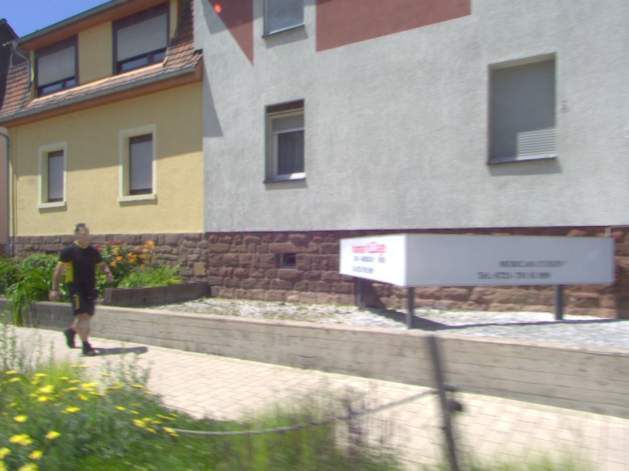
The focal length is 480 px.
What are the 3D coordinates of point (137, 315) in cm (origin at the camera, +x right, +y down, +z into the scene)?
(-269, 118, 741)

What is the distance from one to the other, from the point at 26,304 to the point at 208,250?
347cm

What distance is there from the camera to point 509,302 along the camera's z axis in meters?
7.16

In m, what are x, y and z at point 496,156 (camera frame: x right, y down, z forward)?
(2.84, -1.19, 7.54)

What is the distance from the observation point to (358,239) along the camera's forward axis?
8.54m

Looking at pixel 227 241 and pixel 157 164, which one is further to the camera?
pixel 157 164

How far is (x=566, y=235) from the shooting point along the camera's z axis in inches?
267

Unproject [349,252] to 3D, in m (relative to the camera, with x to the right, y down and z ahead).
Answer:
(0.58, 0.28, 8.09)

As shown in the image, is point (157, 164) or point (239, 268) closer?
point (239, 268)

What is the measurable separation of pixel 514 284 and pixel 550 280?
519mm

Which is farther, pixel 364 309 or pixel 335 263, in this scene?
pixel 335 263

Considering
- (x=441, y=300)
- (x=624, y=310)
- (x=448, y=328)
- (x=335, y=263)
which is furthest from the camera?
(x=335, y=263)

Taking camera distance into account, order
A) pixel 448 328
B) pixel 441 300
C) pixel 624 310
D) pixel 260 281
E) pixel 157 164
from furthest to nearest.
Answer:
1. pixel 157 164
2. pixel 260 281
3. pixel 441 300
4. pixel 624 310
5. pixel 448 328

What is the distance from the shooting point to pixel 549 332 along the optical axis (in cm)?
553

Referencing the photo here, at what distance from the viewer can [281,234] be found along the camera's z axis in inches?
373

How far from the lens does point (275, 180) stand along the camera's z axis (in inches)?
389

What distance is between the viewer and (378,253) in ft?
21.9

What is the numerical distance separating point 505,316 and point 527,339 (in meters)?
1.67

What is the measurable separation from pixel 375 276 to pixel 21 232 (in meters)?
12.4

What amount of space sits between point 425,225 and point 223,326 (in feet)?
11.8

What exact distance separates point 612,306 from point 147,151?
33.5 ft

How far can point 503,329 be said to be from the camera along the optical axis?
566 centimetres

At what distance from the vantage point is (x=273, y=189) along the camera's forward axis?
9576mm
